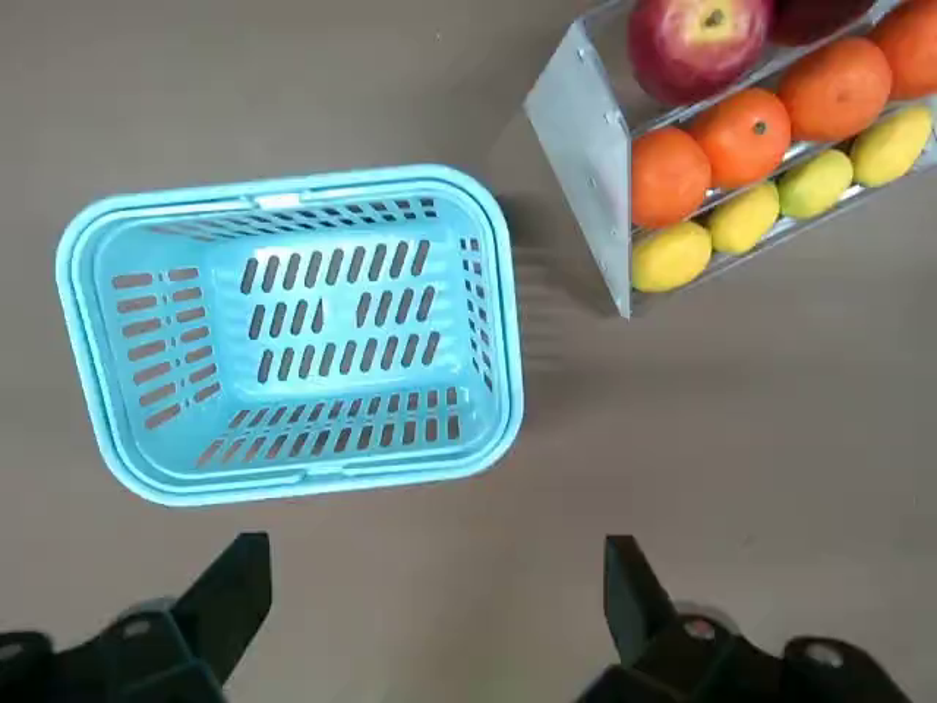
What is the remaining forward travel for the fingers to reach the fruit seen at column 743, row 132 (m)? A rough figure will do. 0.29 meters
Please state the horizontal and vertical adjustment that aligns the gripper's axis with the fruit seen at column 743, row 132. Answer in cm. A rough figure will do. 21 centimeters right; 19 centimeters up
